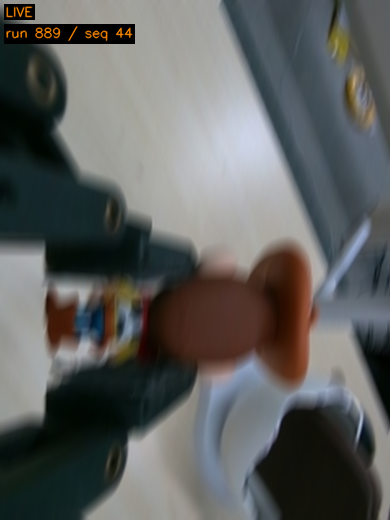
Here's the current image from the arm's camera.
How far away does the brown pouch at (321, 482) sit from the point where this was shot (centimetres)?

25.4

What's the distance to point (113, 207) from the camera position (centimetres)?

7.2

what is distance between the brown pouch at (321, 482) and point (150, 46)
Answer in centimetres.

40.2

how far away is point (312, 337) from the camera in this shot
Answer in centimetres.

44.7

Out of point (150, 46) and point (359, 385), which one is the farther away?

point (359, 385)

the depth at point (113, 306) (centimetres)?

9.0

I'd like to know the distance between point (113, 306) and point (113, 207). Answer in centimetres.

2.9

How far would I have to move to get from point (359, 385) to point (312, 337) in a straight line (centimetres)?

14.1

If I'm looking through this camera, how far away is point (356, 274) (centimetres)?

192.1

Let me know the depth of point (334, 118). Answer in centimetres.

197.5

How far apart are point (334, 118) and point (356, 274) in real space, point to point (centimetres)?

85.6

